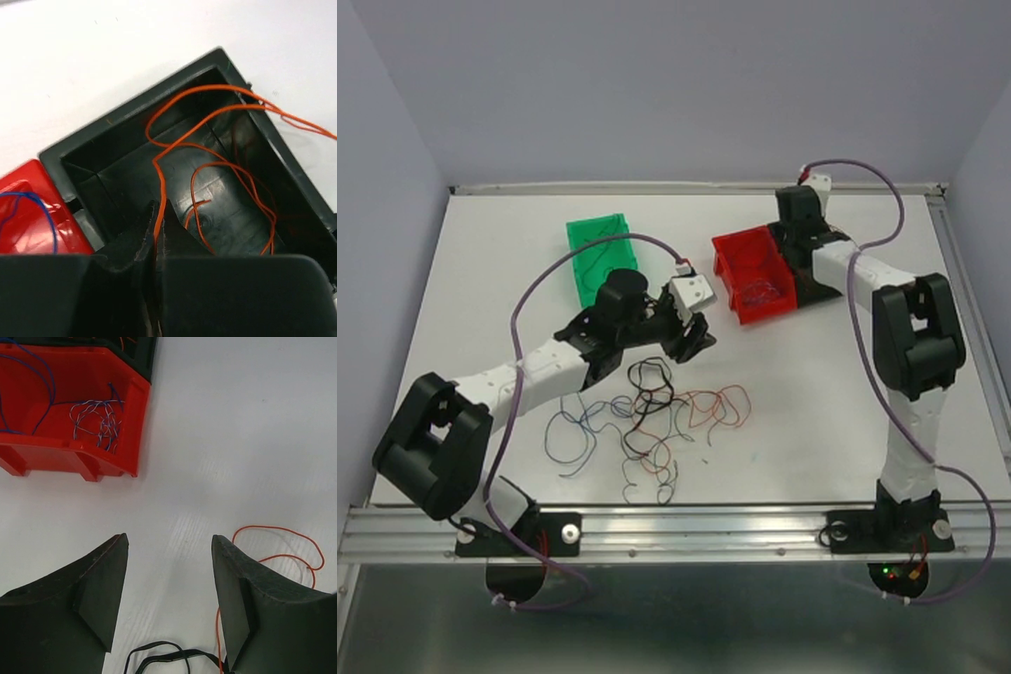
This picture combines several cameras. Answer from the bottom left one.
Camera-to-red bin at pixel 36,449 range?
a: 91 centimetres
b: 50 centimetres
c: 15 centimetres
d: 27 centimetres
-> d
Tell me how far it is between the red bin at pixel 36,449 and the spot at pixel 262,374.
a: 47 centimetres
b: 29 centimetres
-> b
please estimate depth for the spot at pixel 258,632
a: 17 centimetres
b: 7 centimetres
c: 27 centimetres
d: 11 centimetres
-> b
